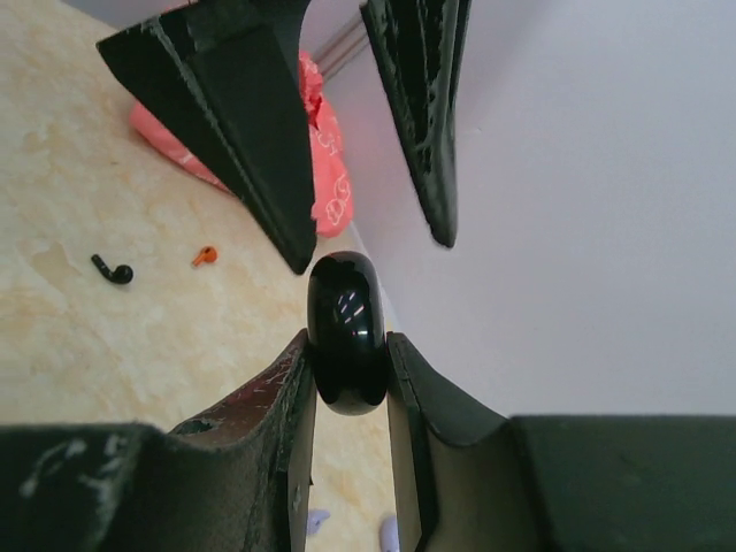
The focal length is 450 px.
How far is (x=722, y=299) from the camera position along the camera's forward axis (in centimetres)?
49.9

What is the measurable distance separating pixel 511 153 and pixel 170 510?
0.660 meters

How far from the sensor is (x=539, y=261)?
606 millimetres

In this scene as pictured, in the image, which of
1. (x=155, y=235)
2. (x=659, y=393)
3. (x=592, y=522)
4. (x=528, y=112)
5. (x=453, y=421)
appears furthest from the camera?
(x=528, y=112)

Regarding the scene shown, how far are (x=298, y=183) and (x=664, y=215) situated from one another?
541 millimetres

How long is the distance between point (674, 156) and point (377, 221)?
41.1 centimetres

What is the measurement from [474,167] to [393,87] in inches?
23.26

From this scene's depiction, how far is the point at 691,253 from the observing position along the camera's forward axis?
1.692 ft

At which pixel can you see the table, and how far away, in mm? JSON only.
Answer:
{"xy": [69, 345], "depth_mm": 298}

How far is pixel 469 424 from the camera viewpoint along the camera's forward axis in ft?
0.247

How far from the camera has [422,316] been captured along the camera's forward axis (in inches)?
27.30

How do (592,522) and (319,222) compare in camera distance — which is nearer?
(592,522)

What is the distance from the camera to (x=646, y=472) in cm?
3.2

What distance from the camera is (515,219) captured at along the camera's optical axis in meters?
0.625

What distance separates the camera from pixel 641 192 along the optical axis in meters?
0.544

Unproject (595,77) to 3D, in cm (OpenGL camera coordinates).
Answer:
(29.3, 26.1, -57.5)

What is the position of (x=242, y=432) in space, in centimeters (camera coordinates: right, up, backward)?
(-2.0, -2.4, -7.1)

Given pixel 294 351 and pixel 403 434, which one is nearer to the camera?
pixel 403 434
